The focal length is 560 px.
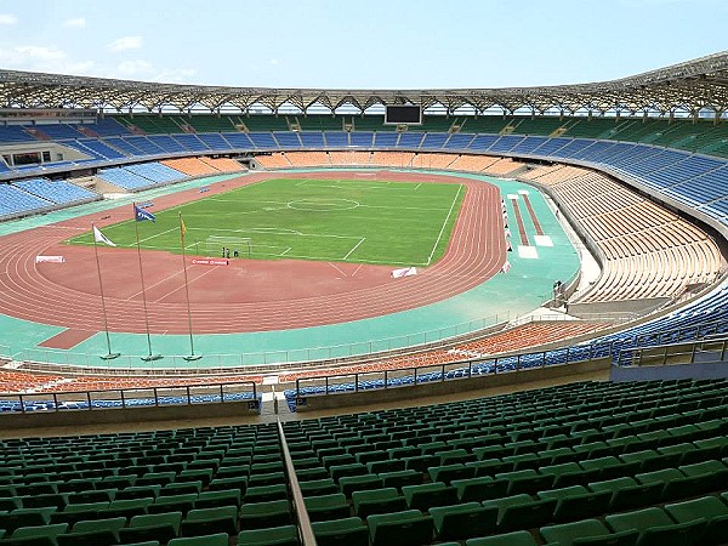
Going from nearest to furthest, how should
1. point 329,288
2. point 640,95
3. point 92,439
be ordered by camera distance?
1. point 92,439
2. point 329,288
3. point 640,95

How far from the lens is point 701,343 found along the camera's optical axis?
13977mm

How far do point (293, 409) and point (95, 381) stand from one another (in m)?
9.65

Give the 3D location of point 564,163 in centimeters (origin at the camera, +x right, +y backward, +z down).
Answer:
(2685, -7469, -1468)

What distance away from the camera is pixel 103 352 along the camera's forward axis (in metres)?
23.7

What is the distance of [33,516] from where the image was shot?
631 cm

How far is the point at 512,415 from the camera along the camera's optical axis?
10961 millimetres

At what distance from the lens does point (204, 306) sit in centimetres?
2889

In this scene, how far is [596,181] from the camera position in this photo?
196ft

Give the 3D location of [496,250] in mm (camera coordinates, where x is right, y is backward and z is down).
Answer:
(9447, -39719, -1596)

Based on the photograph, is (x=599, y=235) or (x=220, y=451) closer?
(x=220, y=451)

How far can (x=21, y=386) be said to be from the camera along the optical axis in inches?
763

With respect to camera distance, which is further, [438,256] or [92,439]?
[438,256]

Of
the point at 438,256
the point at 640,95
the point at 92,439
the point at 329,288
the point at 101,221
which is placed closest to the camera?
the point at 92,439

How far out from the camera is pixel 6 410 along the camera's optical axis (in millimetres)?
14289

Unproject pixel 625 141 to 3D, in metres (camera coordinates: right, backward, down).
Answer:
(33.18, -70.88, -16.70)

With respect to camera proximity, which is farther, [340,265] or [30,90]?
[30,90]

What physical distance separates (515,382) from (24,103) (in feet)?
252

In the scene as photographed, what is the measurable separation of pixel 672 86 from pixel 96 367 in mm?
49320

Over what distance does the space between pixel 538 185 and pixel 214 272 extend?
47.6 m

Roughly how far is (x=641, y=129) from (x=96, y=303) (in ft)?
225

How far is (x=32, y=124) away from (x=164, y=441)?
73.8m

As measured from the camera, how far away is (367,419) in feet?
40.9
